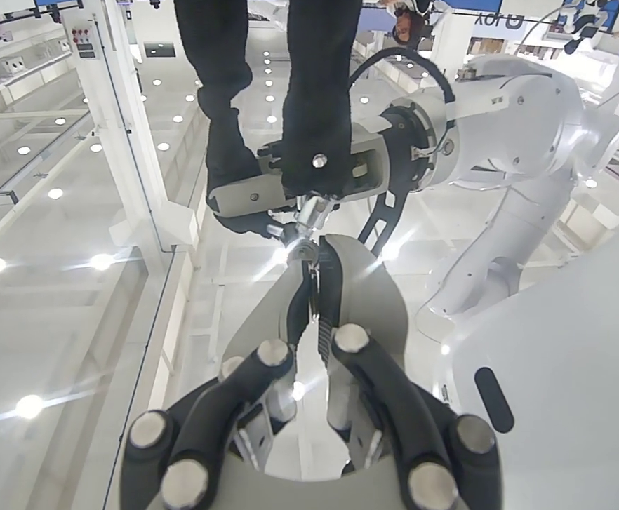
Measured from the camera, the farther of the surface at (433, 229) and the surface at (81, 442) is the surface at (433, 229).
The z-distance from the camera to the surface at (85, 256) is 3.87 m.
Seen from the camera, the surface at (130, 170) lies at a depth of 3.96 m.
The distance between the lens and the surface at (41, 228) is 3.99 m.
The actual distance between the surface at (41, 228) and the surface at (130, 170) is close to 1.38 m.
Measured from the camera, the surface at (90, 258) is 3.87 m away.
